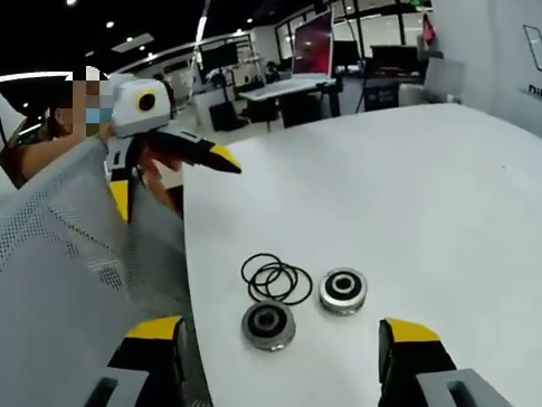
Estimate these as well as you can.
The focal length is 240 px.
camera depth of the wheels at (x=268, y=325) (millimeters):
165
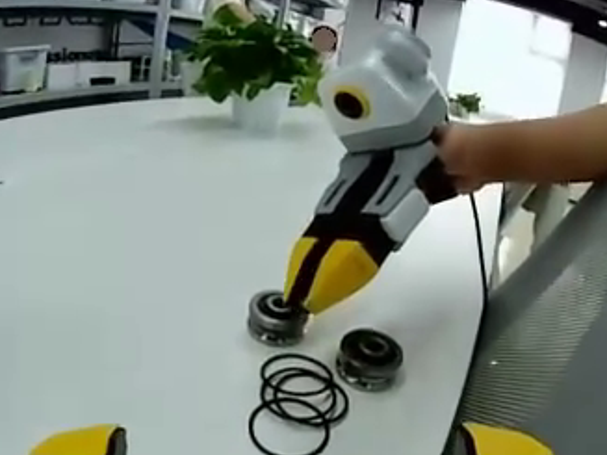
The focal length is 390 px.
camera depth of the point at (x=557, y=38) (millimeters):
4092
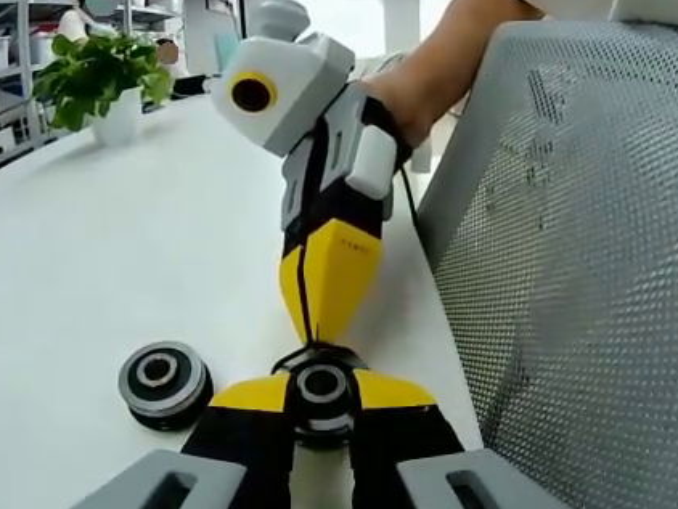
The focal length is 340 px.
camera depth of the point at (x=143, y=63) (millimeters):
589
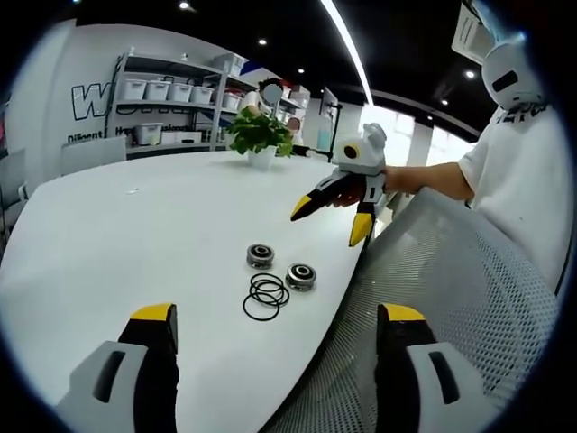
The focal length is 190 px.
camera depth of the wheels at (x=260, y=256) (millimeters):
273
